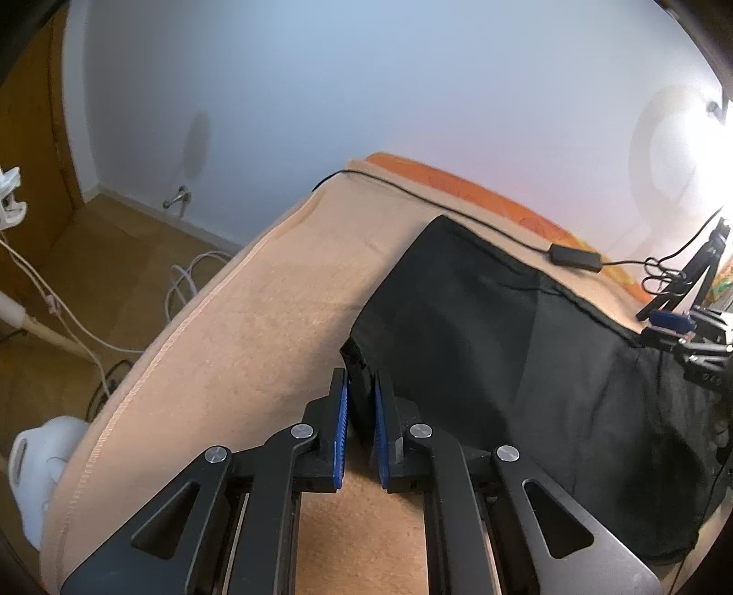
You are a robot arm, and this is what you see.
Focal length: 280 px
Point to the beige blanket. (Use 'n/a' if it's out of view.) [257, 320]
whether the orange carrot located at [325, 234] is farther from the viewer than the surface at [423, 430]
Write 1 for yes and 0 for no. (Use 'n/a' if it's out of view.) n/a
